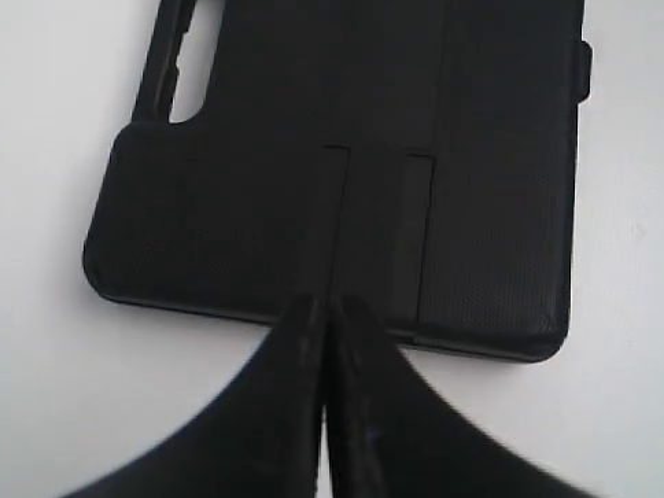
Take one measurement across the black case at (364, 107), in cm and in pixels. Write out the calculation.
True size ≈ 21.7 cm
Endpoints: (142, 89), (575, 126)
Size in pixels = √((575 − 142)² + (126 − 89)²) = 435 px
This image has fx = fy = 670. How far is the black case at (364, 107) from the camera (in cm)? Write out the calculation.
Distance from the camera = focal length × true size ÷ size in pixels = 670 × 21.7 ÷ 435 = 33.4 cm
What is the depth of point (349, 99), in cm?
32.6
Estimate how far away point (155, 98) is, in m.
0.355
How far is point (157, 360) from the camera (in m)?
0.345
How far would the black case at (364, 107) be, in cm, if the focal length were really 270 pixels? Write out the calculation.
Distance from the camera = focal length × true size ÷ size in pixels = 270 × 21.7 ÷ 435 = 13.5 cm
